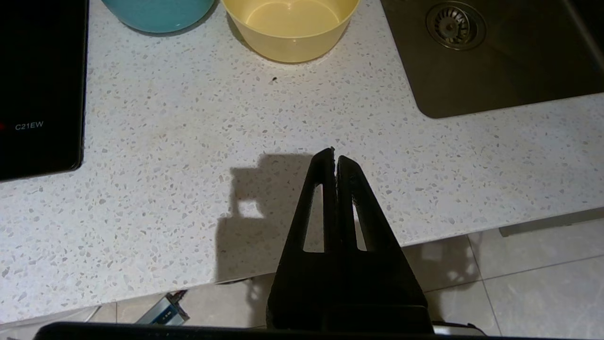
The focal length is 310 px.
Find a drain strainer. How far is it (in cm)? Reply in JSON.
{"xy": [454, 20], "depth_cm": 32.0}
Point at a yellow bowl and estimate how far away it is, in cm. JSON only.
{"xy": [290, 29], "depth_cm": 30.7}
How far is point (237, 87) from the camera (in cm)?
28.8
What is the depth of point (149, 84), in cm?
28.9
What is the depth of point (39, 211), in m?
0.25
